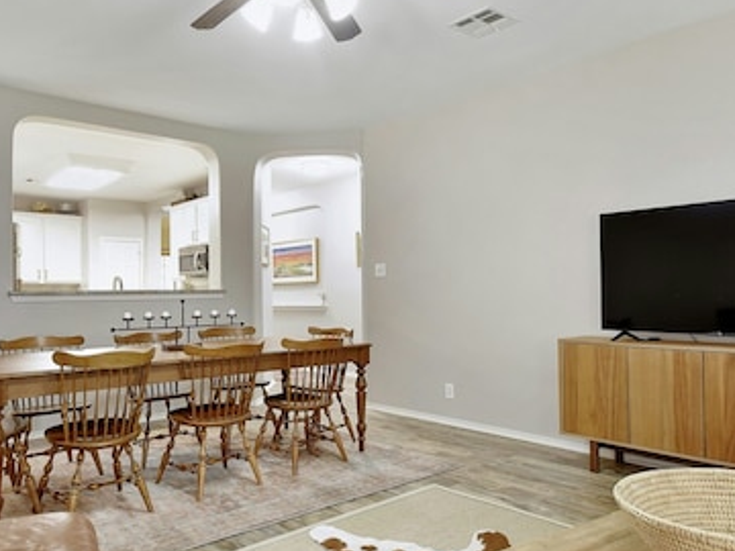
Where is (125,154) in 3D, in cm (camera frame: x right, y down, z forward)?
(-264, -132, 633)

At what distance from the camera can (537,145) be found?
432 cm

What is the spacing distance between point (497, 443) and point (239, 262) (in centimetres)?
274

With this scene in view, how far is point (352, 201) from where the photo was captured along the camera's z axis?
24.5ft

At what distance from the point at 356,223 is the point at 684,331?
176 inches

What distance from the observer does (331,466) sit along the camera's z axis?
367 centimetres

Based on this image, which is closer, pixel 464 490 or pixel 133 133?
pixel 464 490

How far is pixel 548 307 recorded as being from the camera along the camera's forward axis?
4.23 metres

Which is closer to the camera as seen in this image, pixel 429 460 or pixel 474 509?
pixel 474 509

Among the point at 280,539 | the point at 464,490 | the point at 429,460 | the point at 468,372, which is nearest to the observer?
the point at 280,539

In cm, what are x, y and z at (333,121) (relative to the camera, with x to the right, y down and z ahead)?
(-32, -138, 538)

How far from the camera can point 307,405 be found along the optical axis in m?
3.67

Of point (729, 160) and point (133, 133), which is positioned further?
point (133, 133)

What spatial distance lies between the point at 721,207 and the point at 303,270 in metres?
5.48

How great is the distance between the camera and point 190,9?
3115mm

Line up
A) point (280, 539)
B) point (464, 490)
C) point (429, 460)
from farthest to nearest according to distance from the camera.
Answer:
point (429, 460), point (464, 490), point (280, 539)

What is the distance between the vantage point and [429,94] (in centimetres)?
469

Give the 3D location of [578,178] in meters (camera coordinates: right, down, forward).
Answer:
(1.38, -0.64, 4.10)

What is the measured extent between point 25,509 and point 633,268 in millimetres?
3597

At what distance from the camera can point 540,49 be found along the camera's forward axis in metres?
3.90

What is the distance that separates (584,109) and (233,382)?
2.87 metres

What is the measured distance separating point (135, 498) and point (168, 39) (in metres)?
2.60

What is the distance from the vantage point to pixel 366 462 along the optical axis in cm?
378
